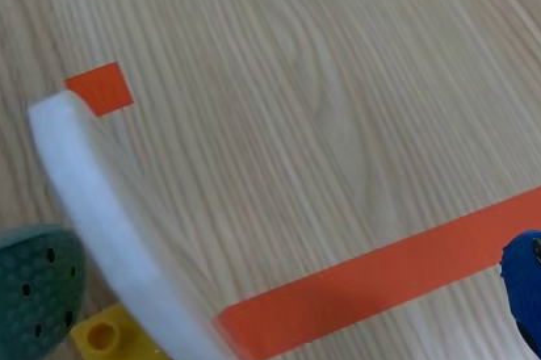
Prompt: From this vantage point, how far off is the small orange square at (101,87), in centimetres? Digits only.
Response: 19.5

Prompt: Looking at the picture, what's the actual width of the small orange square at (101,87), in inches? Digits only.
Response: 0.7

